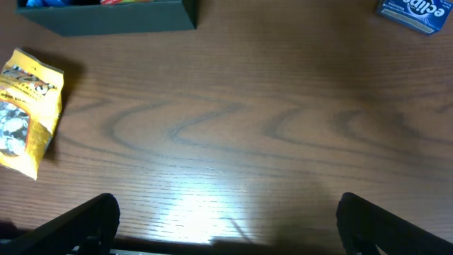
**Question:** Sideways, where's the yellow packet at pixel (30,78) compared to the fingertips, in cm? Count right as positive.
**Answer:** -26.6

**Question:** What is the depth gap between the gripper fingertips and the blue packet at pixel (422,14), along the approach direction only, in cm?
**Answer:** 24.6

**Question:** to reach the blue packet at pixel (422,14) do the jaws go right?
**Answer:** yep

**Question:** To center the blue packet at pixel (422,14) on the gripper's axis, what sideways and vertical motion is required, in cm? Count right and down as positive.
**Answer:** (24.4, -8.0)

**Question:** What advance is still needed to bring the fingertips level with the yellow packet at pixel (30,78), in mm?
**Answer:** 236

